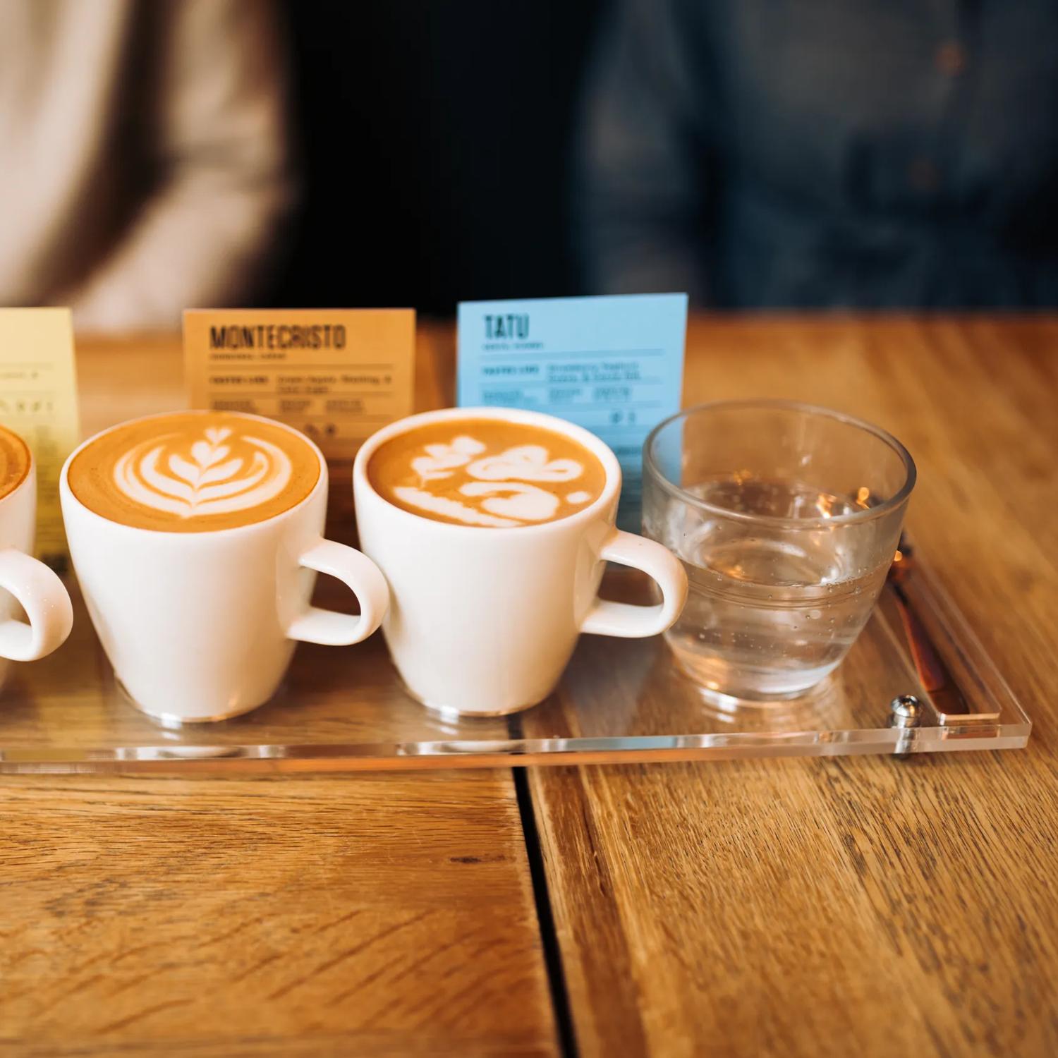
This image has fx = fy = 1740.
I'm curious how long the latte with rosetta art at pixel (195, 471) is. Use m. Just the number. 0.063
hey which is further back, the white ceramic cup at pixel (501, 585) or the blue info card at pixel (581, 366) blue info card
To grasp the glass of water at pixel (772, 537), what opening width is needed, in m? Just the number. 0.066
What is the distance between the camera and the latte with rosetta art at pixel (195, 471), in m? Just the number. 0.442
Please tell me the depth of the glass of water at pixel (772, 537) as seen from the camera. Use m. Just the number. 0.435
